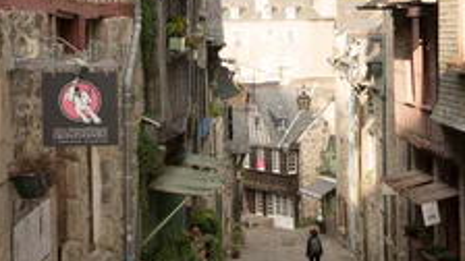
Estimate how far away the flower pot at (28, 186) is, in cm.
721.9
